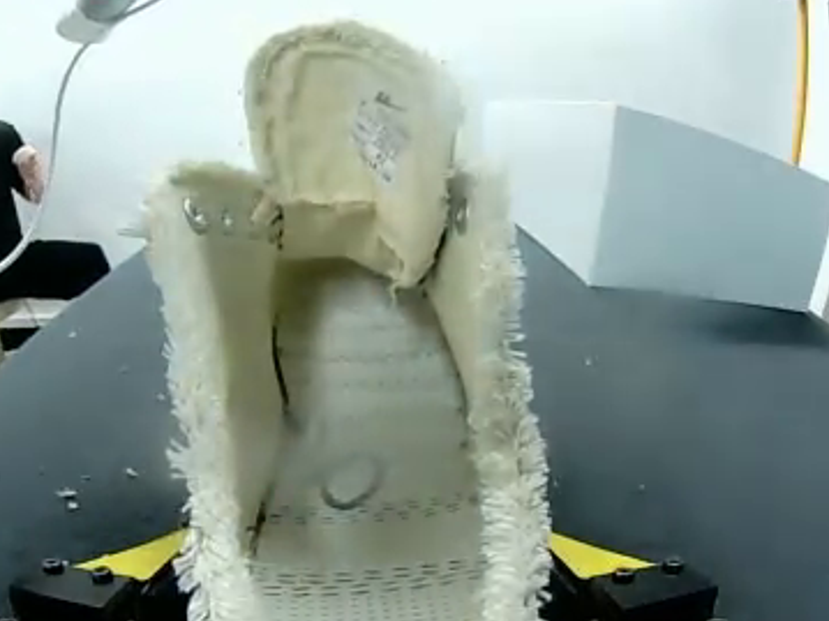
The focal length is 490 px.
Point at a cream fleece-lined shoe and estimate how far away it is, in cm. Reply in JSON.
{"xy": [359, 455], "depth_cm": 15.6}
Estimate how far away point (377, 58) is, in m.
0.136
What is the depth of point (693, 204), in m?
0.307
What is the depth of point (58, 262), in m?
1.201
